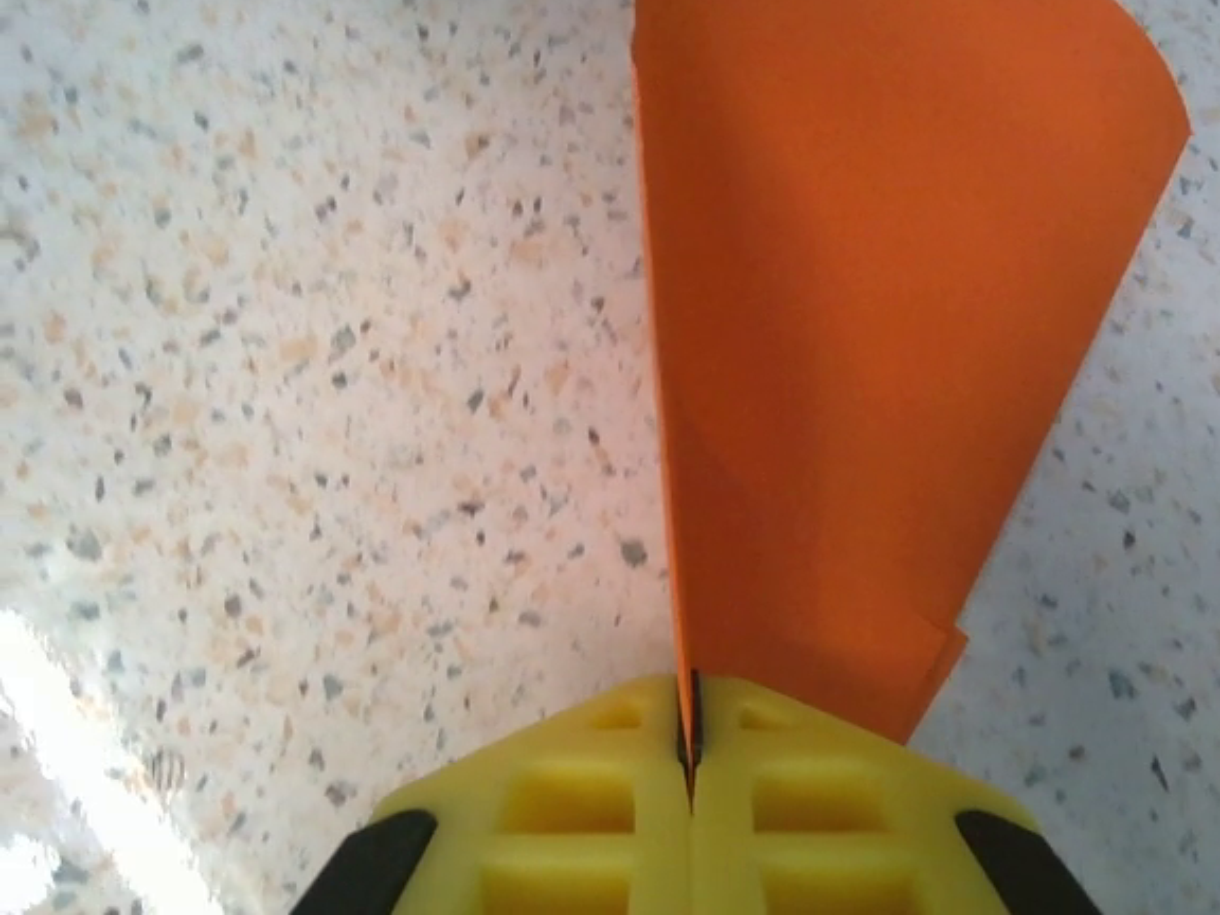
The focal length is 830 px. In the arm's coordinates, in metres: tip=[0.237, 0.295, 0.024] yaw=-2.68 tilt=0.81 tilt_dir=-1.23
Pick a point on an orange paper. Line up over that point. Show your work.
Orange paper: pixel (916, 136)
Going straight down, the gripper lands at: (679, 721)
Error right in the image: about 0.039 m
Error up in the image: about 0.090 m
Image right, in the arm's axes = (cos(yaw), sin(yaw)) = (cos(-2.68), sin(-2.68)) = (-0.895, -0.445)
Image up, in the arm's axes = (-sin(yaw), cos(yaw)) = (0.445, -0.895)
Move = error right * image right + error up * image up = 0.039 * (-0.895, -0.445) + 0.090 * (0.445, -0.895) = (0.005, -0.098) m
Goal = tip + move = (0.237, 0.295) + (0.005, -0.098) = (0.242, 0.197) m
Distance to move = sqrt(0.005^2 + (-0.098)^2) = 0.098 m
Already lined up (within 0.02 m)? 0.098 >= 0.02, so no
